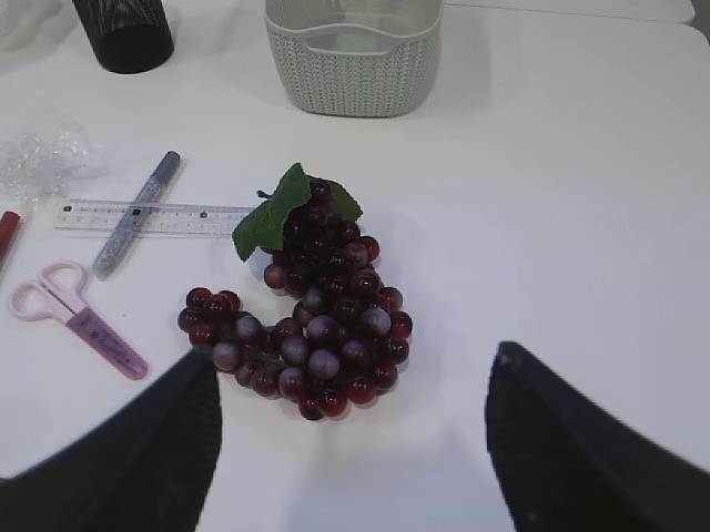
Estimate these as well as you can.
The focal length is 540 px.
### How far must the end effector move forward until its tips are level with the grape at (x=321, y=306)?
201mm

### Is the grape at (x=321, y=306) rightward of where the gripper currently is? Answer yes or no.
No

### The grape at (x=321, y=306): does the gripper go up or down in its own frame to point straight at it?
Down

